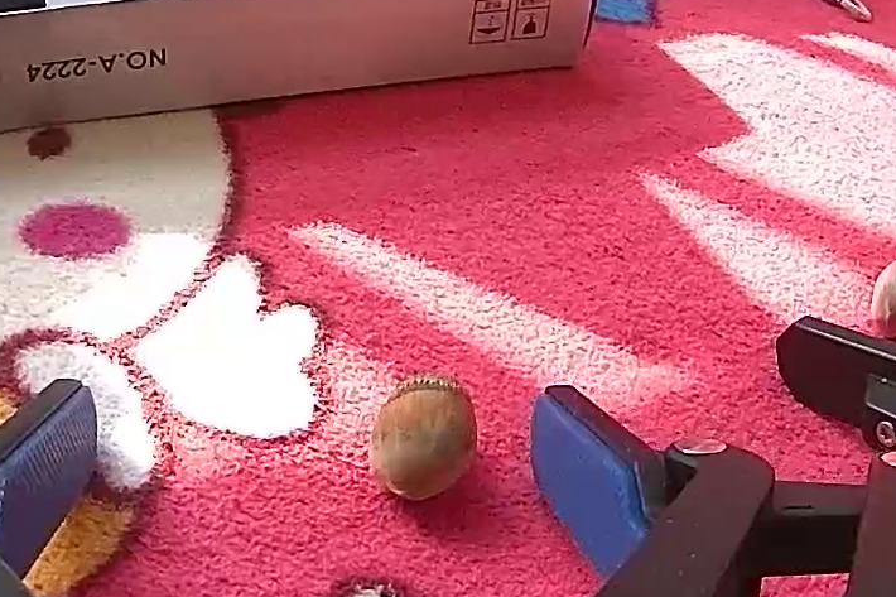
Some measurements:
open gripper how much for the nut?
Answer:
About 17 millimetres
Tell me how far into the scene the nut sits, measured from the camera.
Answer:
About 148 millimetres
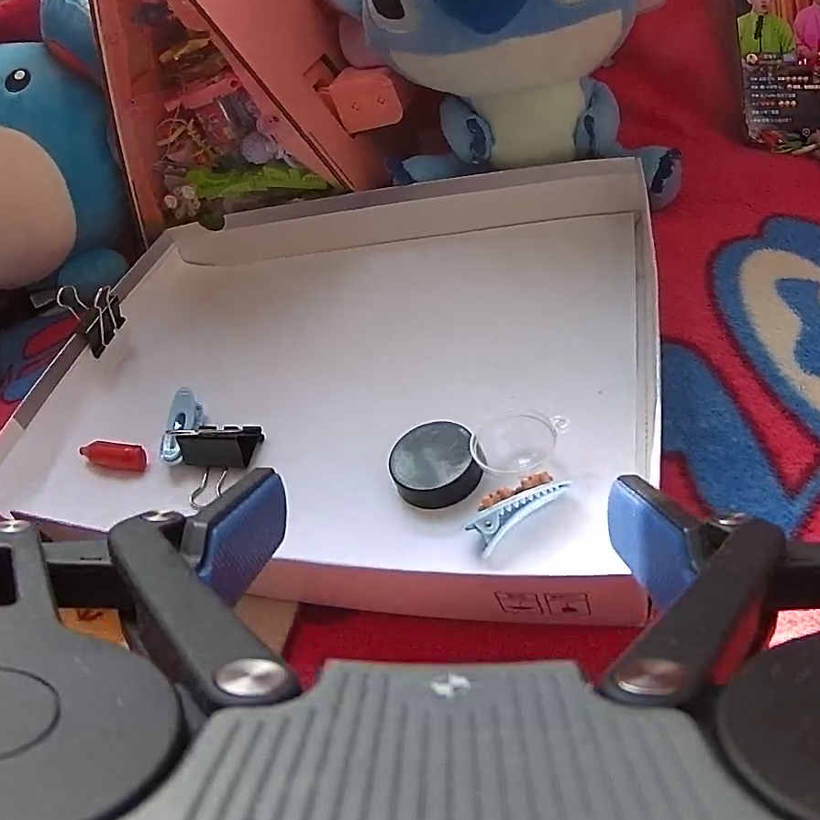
open gripper how much for the black puck?
Answer:
About 30 millimetres
Tell me how far into the scene the black binder clip at pixel x=219, y=448 sits, measured from the camera.
Answer:
About 269 millimetres
